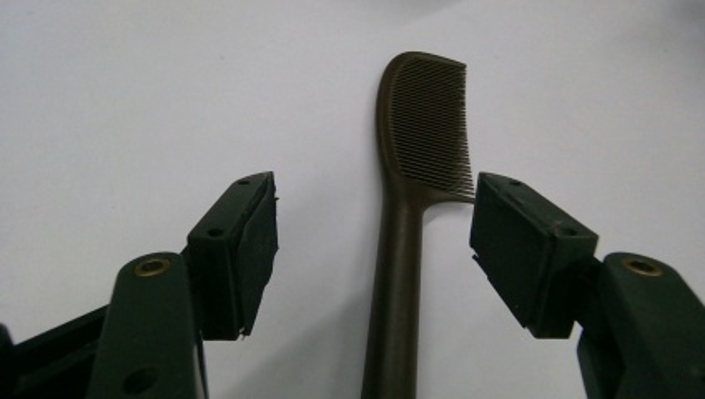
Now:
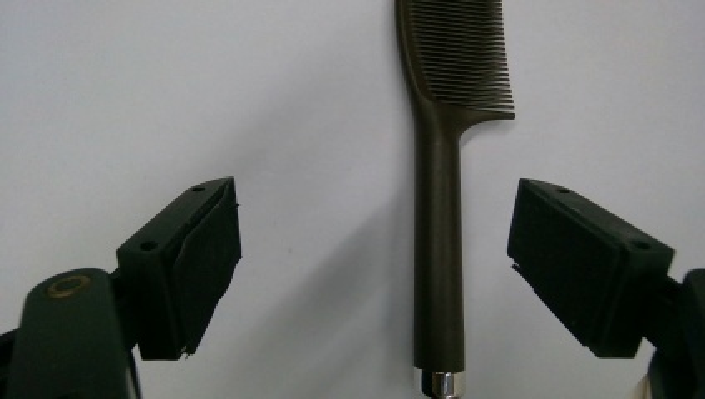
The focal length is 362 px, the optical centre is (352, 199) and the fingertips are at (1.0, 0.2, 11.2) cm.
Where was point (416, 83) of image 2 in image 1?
[387, 160]
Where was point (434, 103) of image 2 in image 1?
[402, 178]
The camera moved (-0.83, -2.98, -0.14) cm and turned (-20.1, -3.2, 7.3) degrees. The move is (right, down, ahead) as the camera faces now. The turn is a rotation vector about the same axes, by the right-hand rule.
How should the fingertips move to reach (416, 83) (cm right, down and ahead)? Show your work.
Same point in image 1: (387, 160)
Lens distortion: small
Without the rotation = (387, 160) rotated by (20.1, 3.2, -7.3) degrees = (398, 14)
Parallax in y = 14 - 83 = -69 px
Pixels from centre = 14 - 199 = -185 px
Depth = (focal length · move down - pixels from centre · move ahead) / parallax = (362 · (-2.98) - (-185) · (-0.14)) / (-69) = (-1078.76 - 25.9) / (-69) = -1104.66 / (-69) = 16.0 cm
Right of the camera = (x - centre x) · depth / focal length = (416 - 352) · 16.0 / 362 = 2.8 cm
Down from the camera = (y - centre y) · depth / focal length = (83 - 199) · 16.0 / 362 = -5.1 cm
Offset = (right, down, depth) - fingertips = (2.8, -5.1, 16.0) - (1.0, 0.2, 11.2) = (1.8, -5.3, 4.8) cm
Is that point where the fingertips would close? no
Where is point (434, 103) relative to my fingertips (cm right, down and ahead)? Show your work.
Same point in image 1: (402, 178)
Lens distortion: small
Without the rotation = (402, 178) rotated by (20.1, 3.2, -7.3) degrees = (416, 33)
Parallax in y = 33 - 103 = -70 px
Pixels from centre = 33 - 199 = -166 px
Depth = (focal length · move down - pixels from centre · move ahead) / parallax = (362 · (-2.98) - (-166) · (-0.14)) / (-70) = (-1078.76 - 23.24) / (-70) = -1102 / (-70) = 15.7 cm
Right of the camera = (x - centre x) · depth / focal length = (434 - 352) · 15.7 / 362 = 3.6 cm
Down from the camera = (y - centre y) · depth / focal length = (103 - 199) · 15.7 / 362 = -4.2 cm
Offset = (right, down, depth) - fingertips = (3.6, -4.2, 15.7) - (1.0, 0.2, 11.2) = (2.6, -4.4, 4.5) cm
Is that point where the fingertips would close? no
